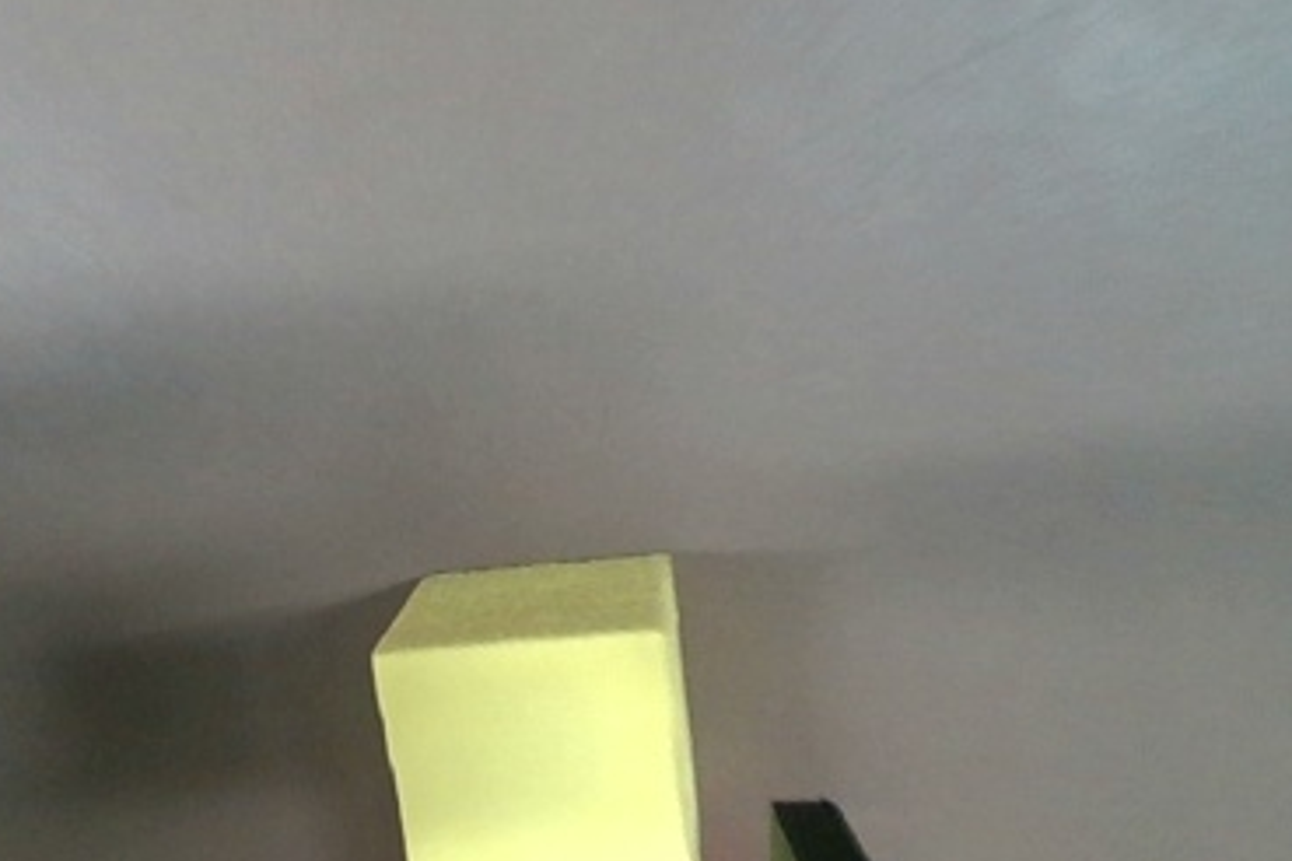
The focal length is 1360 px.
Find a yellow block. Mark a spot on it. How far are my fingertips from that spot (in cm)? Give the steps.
Where the fingertips would meet: at (374, 824), depth ≈ 16.4 cm
Yellow block: at (530, 684), depth ≈ 25.5 cm
Ahead = object depth - fingertip depth = 25.5 - 16.4 = 9.1 cm
Right of the fingertips ≈ 2.3 cm
Down from the fingertips ≈ 0.7 cm
Distance = sqrt(ahead^2 + right^2 + down^2) = sqrt(9.1^2 + 2.3^2 + 0.7^2) = 9.4 cm
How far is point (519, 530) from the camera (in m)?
0.315
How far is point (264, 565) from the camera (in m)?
0.325
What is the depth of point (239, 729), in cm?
32.9
